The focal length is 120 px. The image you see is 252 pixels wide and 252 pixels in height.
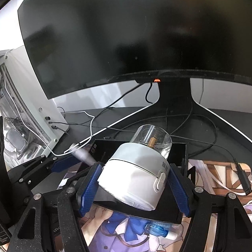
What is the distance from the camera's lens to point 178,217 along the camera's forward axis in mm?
96

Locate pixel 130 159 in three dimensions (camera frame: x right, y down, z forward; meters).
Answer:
(0.003, 0.025, 0.088)

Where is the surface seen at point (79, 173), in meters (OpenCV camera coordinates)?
(-0.055, 0.054, 0.127)

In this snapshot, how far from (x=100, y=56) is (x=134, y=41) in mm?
59

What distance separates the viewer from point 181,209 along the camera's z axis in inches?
2.51

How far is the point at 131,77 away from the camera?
16.9 centimetres

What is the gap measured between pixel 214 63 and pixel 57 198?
199mm

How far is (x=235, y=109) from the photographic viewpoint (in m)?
0.370

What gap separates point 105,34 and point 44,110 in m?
0.356

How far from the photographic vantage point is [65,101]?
852 mm

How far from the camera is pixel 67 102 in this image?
0.849m

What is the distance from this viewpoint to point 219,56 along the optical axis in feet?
0.307

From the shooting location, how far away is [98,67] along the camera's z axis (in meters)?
0.177

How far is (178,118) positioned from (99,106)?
542 mm

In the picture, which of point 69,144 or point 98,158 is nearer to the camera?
point 98,158

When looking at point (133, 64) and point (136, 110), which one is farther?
point (136, 110)

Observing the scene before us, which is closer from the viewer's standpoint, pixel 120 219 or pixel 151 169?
pixel 151 169
